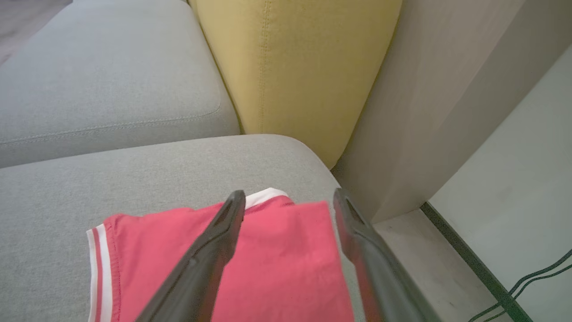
nearer the camera? the surface at (x=83, y=301) or the surface at (x=448, y=95)
Format: JSON

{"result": "surface at (x=83, y=301)"}

Measure how far the surface at (x=473, y=292) and the surface at (x=161, y=50) are from each other. (Unit: centimeters) Format: JSON

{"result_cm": 109}

What distance separates the surface at (x=416, y=269) from the camera in centimeters? Format: JSON

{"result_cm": 62}

How much more depth does the surface at (x=425, y=207) have than the surface at (x=161, y=50) in centimeters? Format: JSON

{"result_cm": 17}

Find the distance between the surface at (x=473, y=292) and the camera. (Unit: centimeters) Format: JSON

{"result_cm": 59}

